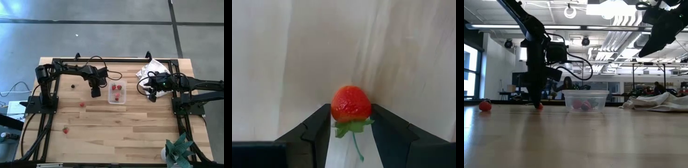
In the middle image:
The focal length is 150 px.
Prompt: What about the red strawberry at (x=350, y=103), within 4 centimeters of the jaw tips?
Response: yes

